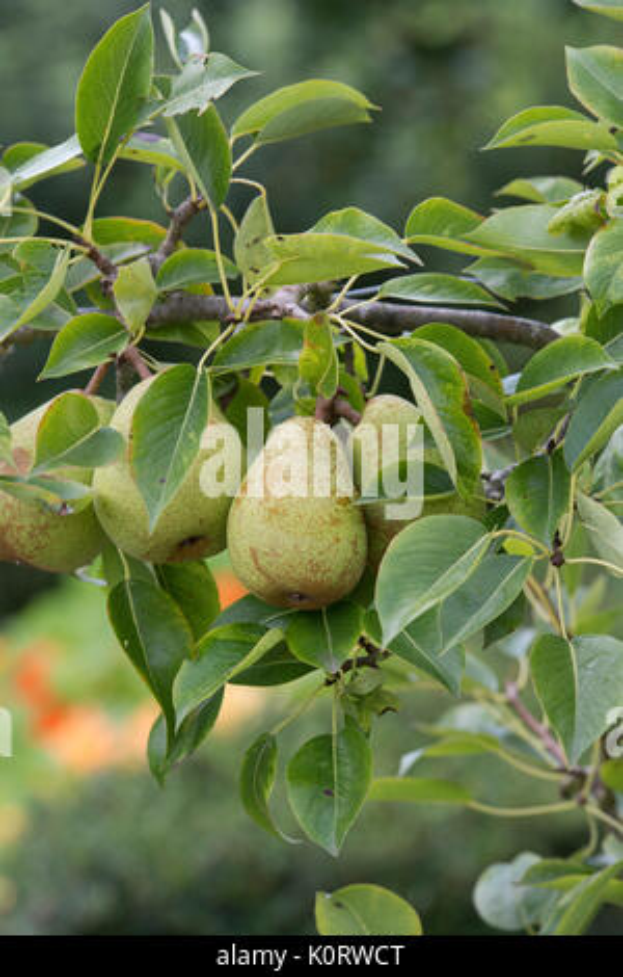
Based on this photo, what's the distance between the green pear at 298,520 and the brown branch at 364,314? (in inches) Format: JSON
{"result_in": 6.7}
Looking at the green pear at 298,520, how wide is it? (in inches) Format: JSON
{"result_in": 2.4}
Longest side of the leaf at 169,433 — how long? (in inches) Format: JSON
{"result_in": 3.0}
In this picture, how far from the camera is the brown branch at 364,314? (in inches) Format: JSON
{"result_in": 40.4}
